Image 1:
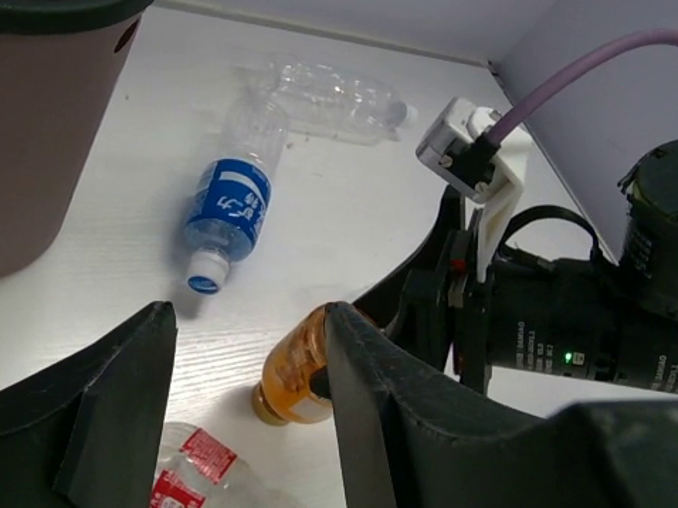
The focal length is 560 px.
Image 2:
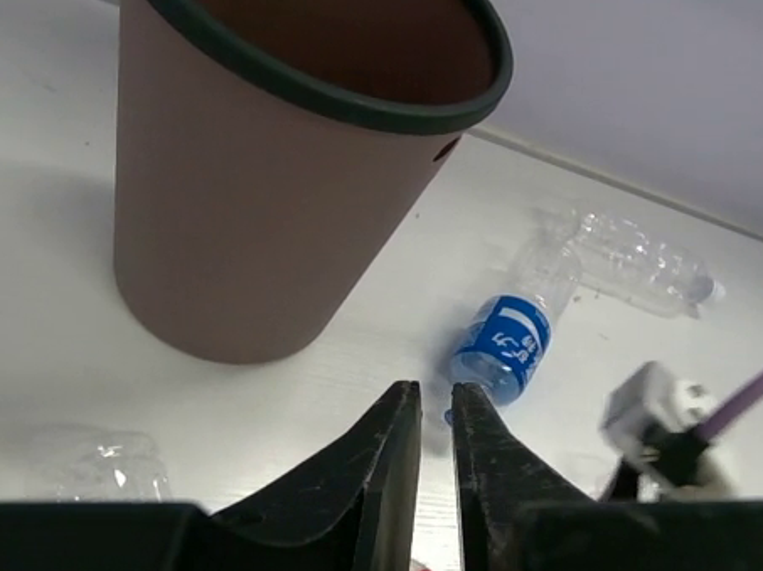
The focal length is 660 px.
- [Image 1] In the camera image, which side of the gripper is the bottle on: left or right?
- left
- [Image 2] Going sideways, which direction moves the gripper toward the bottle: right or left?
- right
